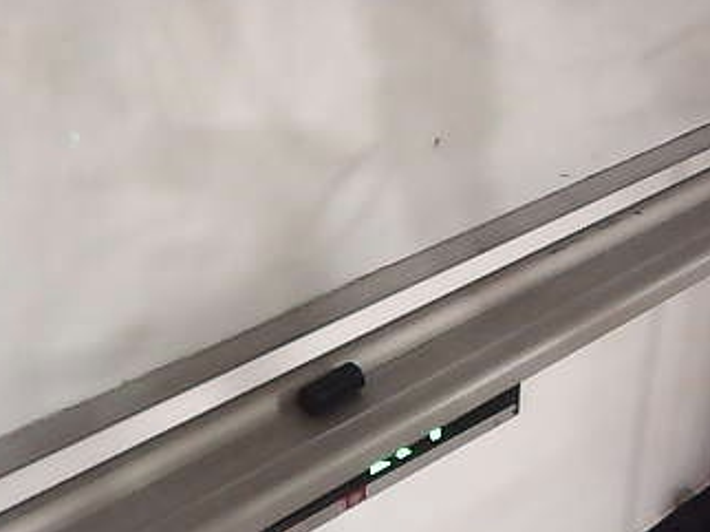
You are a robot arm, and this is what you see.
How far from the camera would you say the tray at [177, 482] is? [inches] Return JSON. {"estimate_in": 17.7}
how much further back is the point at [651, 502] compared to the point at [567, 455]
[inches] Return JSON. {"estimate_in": 9.3}
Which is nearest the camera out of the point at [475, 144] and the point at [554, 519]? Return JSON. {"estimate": "point at [475, 144]"}
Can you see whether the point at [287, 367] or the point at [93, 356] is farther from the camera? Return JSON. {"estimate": "point at [287, 367]"}
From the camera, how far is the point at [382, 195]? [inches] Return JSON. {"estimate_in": 19.2}
